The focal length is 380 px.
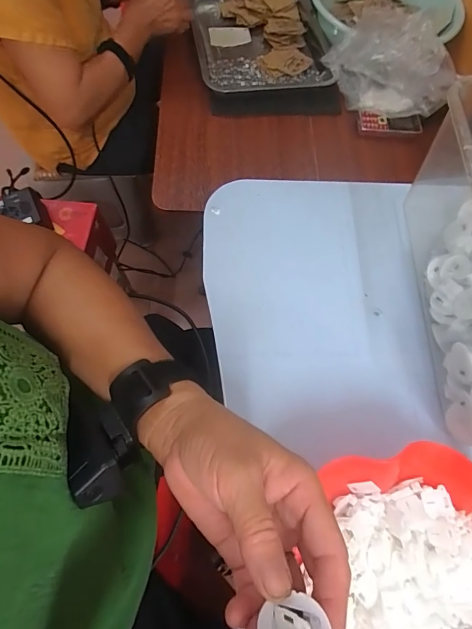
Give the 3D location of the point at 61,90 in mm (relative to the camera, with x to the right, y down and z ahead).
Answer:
(-271, -349, 577)

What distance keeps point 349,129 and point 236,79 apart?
24.4cm

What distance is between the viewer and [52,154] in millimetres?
788

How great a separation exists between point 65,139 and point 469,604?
0.89 m

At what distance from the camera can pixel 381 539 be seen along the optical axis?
0.29 meters

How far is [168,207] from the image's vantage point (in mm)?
608

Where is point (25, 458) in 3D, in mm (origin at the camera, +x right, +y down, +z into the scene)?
(-109, 74, 204)

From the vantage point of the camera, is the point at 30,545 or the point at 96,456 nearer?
the point at 30,545

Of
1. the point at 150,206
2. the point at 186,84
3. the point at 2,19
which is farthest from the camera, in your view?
the point at 150,206

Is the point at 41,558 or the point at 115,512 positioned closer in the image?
the point at 41,558

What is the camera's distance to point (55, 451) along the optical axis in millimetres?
227

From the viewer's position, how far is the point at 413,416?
0.35m

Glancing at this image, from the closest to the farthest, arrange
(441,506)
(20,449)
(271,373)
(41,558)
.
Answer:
(20,449)
(41,558)
(441,506)
(271,373)

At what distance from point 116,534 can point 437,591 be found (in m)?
0.24

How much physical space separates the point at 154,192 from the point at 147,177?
0.34 metres

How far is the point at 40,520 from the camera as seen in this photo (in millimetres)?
220

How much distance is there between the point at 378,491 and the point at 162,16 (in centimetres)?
81.9

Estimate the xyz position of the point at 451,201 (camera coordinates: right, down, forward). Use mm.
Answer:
(244, -129, 418)

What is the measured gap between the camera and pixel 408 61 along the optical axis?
555 mm

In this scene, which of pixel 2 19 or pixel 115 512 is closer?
pixel 115 512

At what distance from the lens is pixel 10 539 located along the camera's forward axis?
0.655 ft

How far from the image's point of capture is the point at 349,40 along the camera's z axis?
0.66 meters

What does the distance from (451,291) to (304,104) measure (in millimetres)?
542
